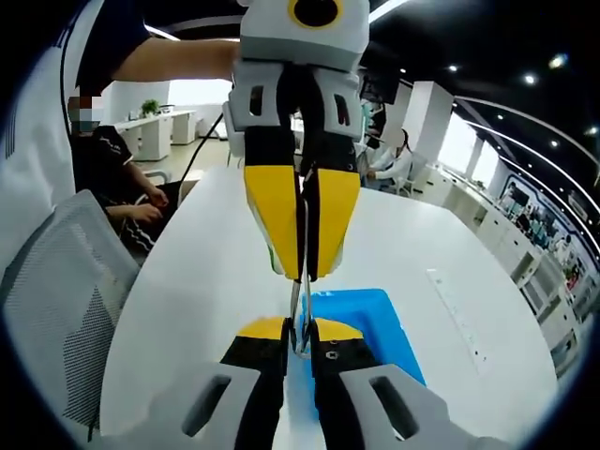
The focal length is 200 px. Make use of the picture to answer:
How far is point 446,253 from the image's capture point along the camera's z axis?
19.22 inches

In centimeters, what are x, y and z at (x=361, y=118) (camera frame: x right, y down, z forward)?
(3.4, -6.2, 9.5)

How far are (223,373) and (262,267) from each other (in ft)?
0.889

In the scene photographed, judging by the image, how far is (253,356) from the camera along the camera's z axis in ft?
0.216

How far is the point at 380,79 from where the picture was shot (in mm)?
1294

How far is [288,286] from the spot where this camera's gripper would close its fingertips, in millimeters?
175

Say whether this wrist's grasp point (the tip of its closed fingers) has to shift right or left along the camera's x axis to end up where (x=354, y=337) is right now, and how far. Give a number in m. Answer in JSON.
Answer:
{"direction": "right", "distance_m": 0.022}

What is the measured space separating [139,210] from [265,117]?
75.8 cm

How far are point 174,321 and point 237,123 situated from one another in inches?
9.72

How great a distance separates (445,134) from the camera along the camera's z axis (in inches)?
123.00

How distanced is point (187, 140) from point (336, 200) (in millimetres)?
4293

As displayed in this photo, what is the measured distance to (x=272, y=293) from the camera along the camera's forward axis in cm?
27.9

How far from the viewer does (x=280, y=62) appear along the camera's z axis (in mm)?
90

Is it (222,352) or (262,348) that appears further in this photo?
(222,352)

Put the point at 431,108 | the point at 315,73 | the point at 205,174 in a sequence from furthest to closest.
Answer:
the point at 431,108, the point at 205,174, the point at 315,73

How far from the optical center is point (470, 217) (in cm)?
235.4

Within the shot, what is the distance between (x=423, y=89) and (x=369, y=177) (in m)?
3.024

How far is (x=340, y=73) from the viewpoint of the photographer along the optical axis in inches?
3.89

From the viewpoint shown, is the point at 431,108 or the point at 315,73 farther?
the point at 431,108

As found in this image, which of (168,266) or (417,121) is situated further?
(417,121)

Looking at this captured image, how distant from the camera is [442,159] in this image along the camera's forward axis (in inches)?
145.55

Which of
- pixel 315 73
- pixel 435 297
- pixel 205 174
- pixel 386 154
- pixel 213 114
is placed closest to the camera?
pixel 315 73

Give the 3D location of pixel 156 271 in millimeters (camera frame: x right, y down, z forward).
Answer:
(-231, 66, 249)

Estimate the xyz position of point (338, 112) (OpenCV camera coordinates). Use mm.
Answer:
(21, -66, 96)

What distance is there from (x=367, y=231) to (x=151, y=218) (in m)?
0.739

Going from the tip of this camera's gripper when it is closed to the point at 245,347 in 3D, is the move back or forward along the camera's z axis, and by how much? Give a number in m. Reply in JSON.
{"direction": "back", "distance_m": 0.054}

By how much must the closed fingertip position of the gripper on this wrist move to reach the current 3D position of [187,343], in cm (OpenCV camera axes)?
(-14.1, 7.6, 5.7)
